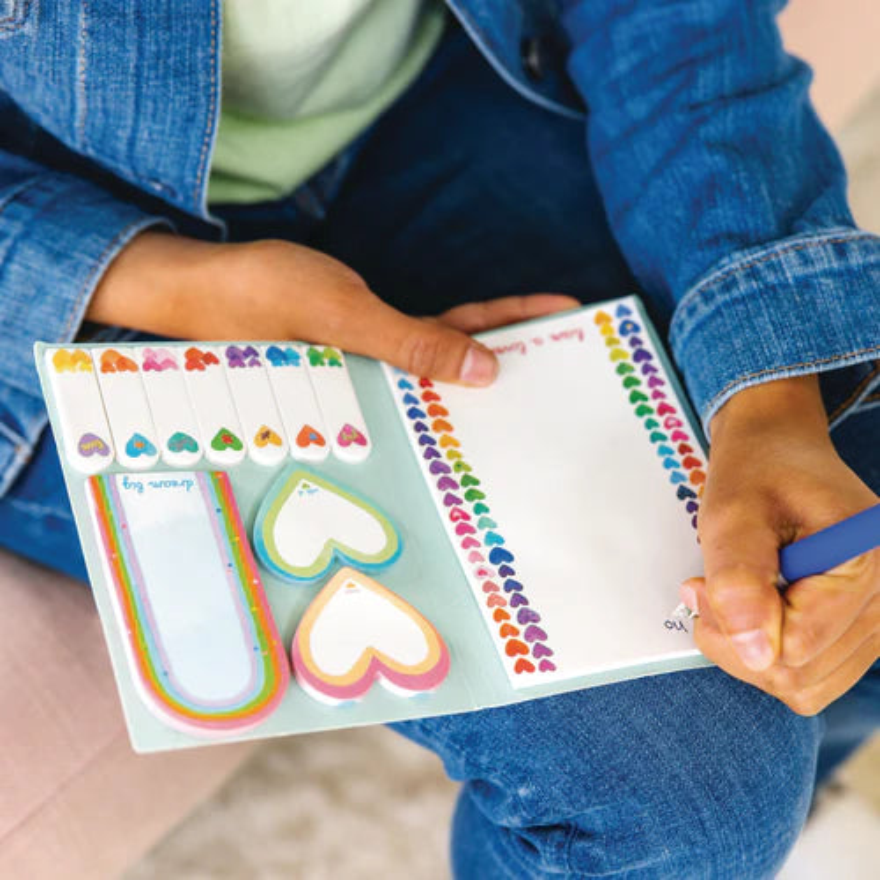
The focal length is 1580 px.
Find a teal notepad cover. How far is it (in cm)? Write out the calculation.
Pixel: (437, 535)
Endpoints: (110, 636), (701, 451)
Apparent size = √((701 − 110)² + (636 − 451)²) = 619 px
Physical size ≈ 21.6 cm
Depth = focal length × physical size / apparent size = 1580 × 21.6 / 619 = 55.1 cm
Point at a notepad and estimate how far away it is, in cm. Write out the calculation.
Pixel: (379, 525)
Endpoints: (83, 541), (696, 509)
Apparent size = √((696 − 83)² + (541 − 509)²) = 614 px
Physical size ≈ 20.8 cm
Depth = focal length × physical size / apparent size = 1580 × 20.8 / 614 = 53.5 cm
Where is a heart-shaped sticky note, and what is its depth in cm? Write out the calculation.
Pixel: (365, 643)
Endpoints: (296, 630), (447, 657)
Apparent size = √((447 − 296)² + (657 − 630)²) = 153 px
Physical size ≈ 4.9 cm
Depth = focal length × physical size / apparent size = 1580 × 4.9 / 153 = 50.6 cm
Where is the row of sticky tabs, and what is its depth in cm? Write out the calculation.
Pixel: (205, 403)
Endpoints: (57, 403), (359, 407)
Apparent size = √((359 − 57)² + (407 − 403)²) = 302 px
Physical size ≈ 10.4 cm
Depth = focal length × physical size / apparent size = 1580 × 10.4 / 302 = 54.4 cm
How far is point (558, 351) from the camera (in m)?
0.604
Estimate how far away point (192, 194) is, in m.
0.612
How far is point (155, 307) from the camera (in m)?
0.595
